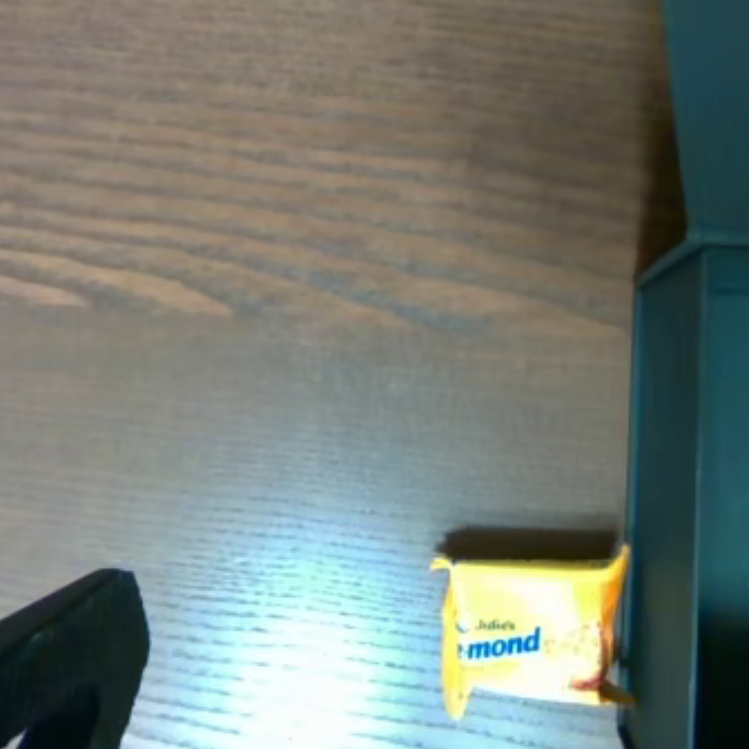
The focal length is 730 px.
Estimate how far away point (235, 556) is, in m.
0.292
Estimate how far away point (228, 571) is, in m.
0.292
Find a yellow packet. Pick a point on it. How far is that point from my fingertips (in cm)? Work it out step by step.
Where the fingertips would meet: pixel (463, 612), depth ~ 9.5 cm
Yellow packet: pixel (527, 611), depth ~ 26.3 cm
Ahead = object depth - fingertip depth = 26.3 - 9.5 = 16.8 cm
Right of the fingertips ~ 2.1 cm
Down from the fingertips ~ 5.9 cm
Straight-line distance = sqrt(ahead**2 + right**2 + down**2) = sqrt(16.8**2 + 2.1**2 + 5.9**2) = 17.9 cm
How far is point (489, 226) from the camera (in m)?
0.295
